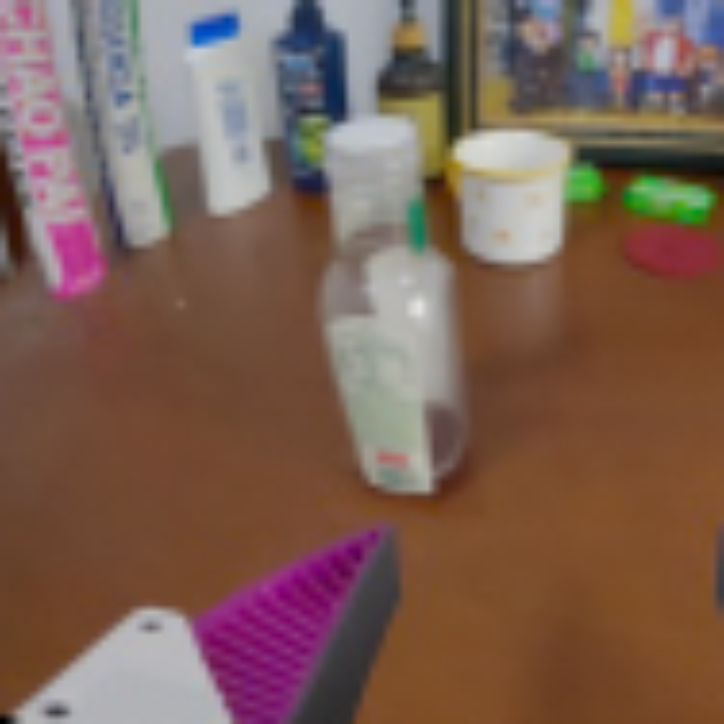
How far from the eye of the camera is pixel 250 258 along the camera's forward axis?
612mm

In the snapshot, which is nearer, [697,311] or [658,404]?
[658,404]

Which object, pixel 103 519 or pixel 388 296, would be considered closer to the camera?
pixel 388 296

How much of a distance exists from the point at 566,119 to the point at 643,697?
0.59 m

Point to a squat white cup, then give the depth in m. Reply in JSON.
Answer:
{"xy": [512, 196], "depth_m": 0.499}

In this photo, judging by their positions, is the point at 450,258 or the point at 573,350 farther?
the point at 450,258

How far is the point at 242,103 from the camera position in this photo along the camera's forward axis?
633 mm

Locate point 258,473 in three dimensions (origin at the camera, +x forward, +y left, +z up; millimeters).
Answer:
(412, 67, -69)

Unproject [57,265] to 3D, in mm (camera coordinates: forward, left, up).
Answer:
(590, 298, 78)

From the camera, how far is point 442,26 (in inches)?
24.85

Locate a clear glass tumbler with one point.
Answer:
[396,365]

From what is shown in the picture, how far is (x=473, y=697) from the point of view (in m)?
0.28

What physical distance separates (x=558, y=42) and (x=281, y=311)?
40.0 centimetres

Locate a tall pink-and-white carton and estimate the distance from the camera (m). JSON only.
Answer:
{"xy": [34, 80], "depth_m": 0.493}

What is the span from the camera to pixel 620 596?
305 mm

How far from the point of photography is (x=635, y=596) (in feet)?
0.99

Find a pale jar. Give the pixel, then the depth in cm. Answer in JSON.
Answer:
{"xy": [373, 173], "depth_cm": 29.6}

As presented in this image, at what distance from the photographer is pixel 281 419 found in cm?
44.5

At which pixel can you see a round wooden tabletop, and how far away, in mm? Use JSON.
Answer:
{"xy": [165, 465], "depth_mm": 426}

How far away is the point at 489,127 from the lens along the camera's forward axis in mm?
691

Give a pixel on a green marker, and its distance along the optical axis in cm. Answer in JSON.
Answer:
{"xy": [666, 188], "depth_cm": 57.5}

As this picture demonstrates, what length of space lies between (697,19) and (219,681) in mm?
718

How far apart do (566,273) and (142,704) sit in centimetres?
50.1
